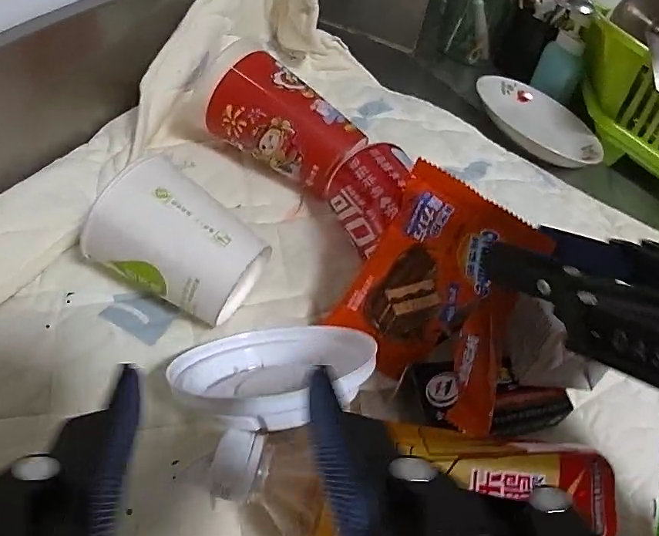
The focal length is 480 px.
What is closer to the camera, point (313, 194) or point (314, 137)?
point (314, 137)

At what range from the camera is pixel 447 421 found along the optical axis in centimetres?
22.7

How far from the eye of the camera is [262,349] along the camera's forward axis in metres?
0.241

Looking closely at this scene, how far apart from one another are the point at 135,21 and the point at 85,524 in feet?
1.182

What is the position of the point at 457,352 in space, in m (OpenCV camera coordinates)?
(0.067, 0.042, 0.236)

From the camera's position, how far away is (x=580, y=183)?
0.504m

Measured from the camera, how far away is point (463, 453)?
171 millimetres

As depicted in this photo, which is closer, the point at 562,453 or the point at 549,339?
the point at 562,453

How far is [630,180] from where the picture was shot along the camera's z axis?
1.847 feet

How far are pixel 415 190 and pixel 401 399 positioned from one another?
0.107 metres

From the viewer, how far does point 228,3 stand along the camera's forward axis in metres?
0.377

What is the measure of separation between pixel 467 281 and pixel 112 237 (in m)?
0.179

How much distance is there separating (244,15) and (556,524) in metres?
0.456

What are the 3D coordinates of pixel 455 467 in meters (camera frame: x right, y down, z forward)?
(0.051, 0.074, 0.165)

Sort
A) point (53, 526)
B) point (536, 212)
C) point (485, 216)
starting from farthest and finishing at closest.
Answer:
point (536, 212) → point (485, 216) → point (53, 526)

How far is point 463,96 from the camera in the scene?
0.574 metres

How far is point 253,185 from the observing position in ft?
1.114

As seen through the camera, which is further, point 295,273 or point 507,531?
point 295,273

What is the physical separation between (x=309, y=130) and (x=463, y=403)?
0.196 meters

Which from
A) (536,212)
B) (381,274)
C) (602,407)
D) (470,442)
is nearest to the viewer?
(470,442)

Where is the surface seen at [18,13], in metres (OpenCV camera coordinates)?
(-0.192, -0.169, 0.227)

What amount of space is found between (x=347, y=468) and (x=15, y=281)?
0.232 metres

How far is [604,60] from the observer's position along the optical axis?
0.497 meters
